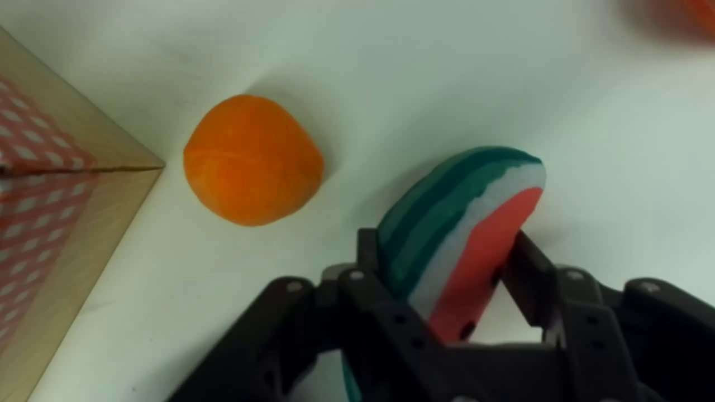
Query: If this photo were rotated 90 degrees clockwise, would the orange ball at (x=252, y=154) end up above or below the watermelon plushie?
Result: above
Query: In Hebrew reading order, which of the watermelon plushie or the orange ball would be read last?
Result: the orange ball
